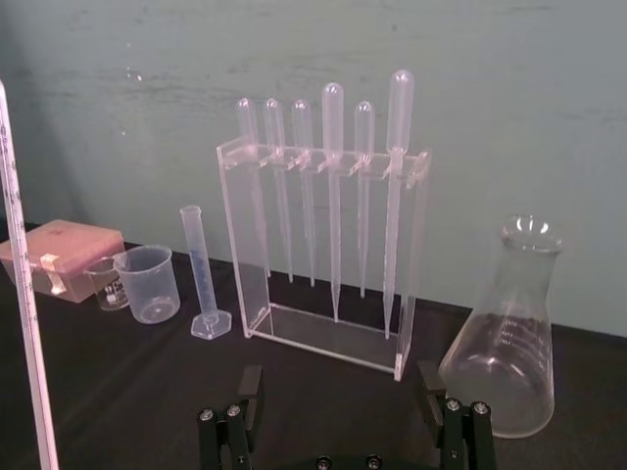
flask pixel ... (502, 349)
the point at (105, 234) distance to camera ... 47 cm
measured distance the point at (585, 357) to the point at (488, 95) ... 36 cm
